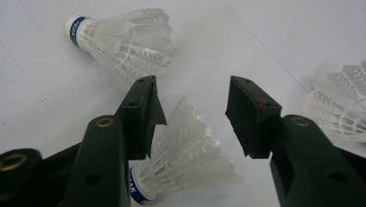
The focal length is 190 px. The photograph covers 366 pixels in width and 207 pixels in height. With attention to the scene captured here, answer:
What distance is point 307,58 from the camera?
17.7 centimetres

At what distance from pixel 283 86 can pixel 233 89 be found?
9.4 centimetres

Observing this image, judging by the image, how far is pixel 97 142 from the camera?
64 millimetres

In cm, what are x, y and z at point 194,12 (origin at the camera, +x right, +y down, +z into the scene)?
(1.1, -8.7, 17.9)

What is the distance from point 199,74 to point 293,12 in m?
0.124

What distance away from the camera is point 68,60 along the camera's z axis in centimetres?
15.7

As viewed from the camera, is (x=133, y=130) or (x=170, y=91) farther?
(x=170, y=91)

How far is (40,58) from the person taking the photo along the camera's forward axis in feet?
0.508

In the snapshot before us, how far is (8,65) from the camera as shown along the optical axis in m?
0.151

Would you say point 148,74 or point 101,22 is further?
point 148,74

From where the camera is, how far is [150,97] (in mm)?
95

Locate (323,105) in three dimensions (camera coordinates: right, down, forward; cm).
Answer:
(12.6, 0.2, 16.4)

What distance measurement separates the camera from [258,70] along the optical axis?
16.9 cm

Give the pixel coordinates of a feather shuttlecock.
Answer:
(181,161)

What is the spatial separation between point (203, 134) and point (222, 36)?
4.60 inches

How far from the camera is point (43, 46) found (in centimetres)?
15.8

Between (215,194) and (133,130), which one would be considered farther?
(215,194)

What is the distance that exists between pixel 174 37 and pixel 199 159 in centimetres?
11.6
